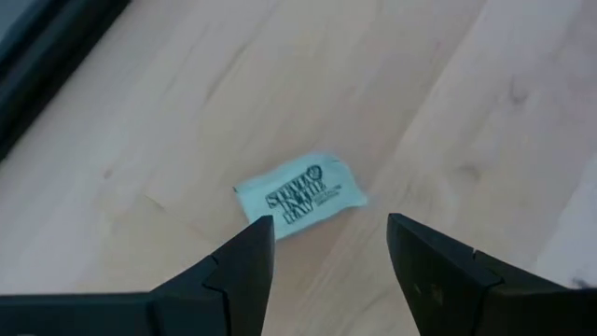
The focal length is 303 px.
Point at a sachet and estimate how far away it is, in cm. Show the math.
Location: (299, 195)
Edges: (246, 216), (351, 173)
Apparent span = √((351 − 246)² + (216 − 173)²) = 113 px
Actual span ≈ 5.5 cm
Distance = focal length × actual span / apparent span = 303 × 5.5 / 113 = 14.7 cm
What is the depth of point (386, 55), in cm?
15.4
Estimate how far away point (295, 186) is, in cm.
14.5
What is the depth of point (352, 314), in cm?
14.2
